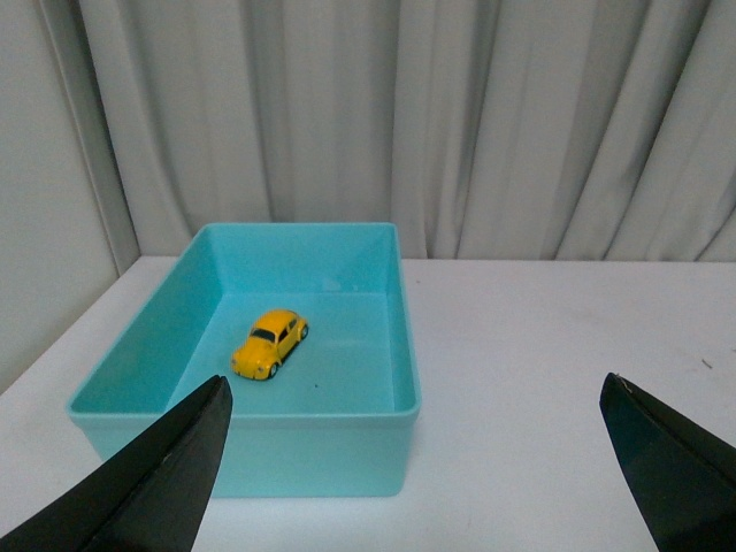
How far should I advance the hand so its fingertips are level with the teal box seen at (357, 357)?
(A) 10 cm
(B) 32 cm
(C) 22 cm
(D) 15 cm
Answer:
B
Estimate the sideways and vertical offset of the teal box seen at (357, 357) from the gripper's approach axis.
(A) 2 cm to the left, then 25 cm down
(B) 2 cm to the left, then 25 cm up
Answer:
A
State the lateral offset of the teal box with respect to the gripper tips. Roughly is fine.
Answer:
2 cm to the left
